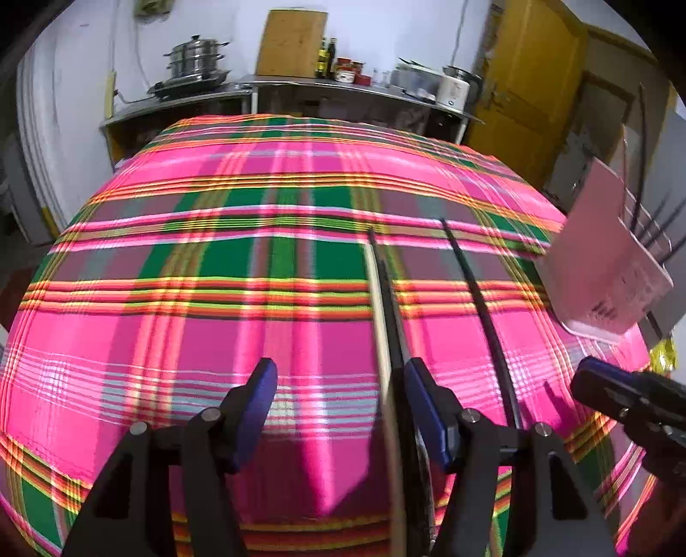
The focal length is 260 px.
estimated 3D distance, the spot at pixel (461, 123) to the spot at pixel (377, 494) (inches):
57.9
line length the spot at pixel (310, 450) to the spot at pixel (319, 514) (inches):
1.2
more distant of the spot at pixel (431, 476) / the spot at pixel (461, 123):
spot at pixel (461, 123)
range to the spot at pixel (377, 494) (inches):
3.6
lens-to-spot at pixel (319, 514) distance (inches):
3.3
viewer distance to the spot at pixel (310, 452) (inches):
4.0
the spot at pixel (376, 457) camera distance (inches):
4.1
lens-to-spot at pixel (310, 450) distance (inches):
4.0
